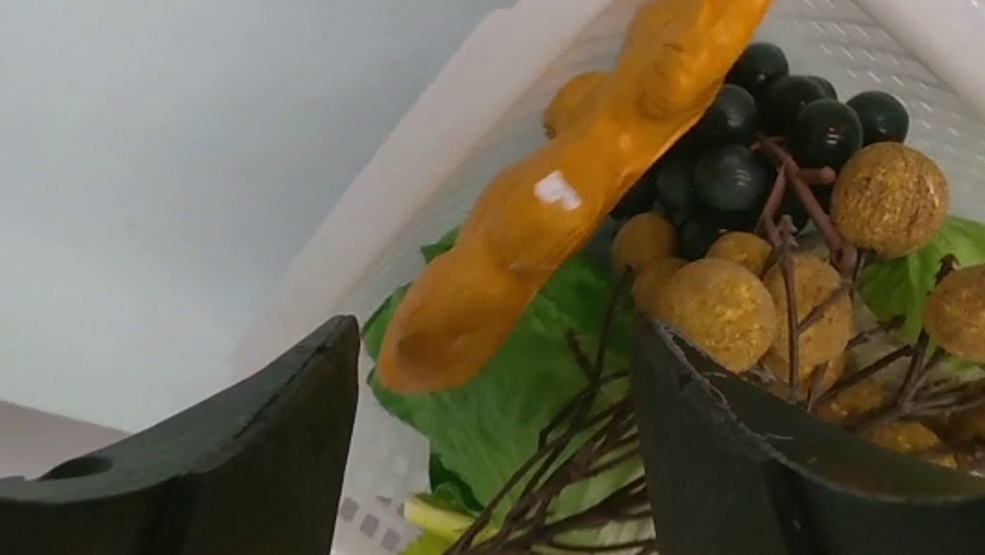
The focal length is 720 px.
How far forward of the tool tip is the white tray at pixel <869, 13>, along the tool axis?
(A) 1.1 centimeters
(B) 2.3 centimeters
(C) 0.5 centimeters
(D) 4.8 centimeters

(D)

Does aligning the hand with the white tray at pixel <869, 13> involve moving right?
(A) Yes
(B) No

(A)

